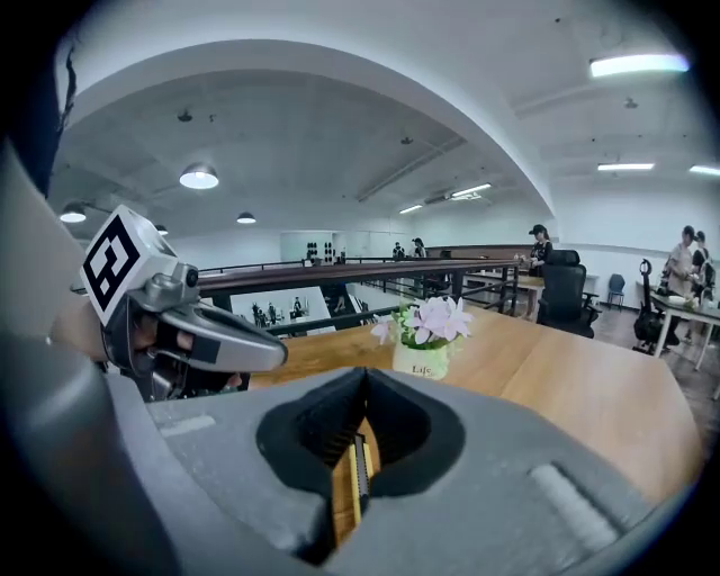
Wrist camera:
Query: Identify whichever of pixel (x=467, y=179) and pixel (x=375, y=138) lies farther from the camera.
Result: Pixel (x=467, y=179).
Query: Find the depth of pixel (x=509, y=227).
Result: 12.9 ft.
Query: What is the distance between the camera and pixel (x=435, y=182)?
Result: 14.7 ft.
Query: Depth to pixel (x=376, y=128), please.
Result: 7.8 ft.
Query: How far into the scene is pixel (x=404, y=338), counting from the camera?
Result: 1.0 ft.
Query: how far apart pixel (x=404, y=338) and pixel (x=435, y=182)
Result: 18.4 ft.
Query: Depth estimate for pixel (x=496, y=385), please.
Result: 0.9 ft.
